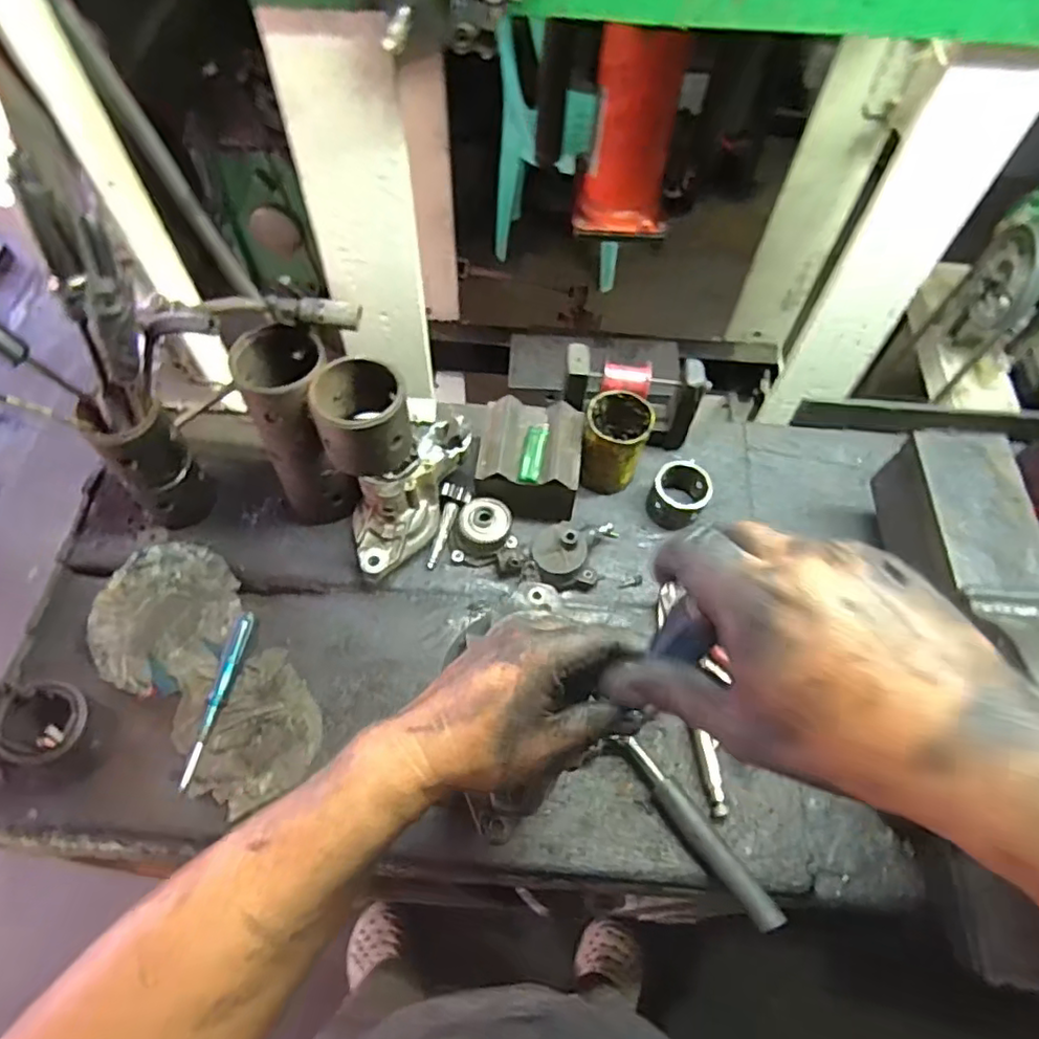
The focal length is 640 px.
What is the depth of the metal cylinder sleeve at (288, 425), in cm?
70.9
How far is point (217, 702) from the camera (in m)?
0.676
